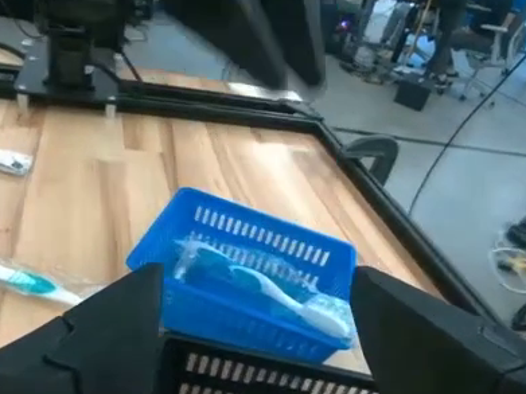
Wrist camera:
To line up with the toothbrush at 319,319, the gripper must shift right.
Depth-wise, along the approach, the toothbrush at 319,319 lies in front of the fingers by 13.3 centimeters.
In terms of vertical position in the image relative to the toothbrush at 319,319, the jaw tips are further up.
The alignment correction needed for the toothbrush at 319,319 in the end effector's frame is 4.8 centimeters right and 10.6 centimeters down.
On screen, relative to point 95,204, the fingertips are lower.
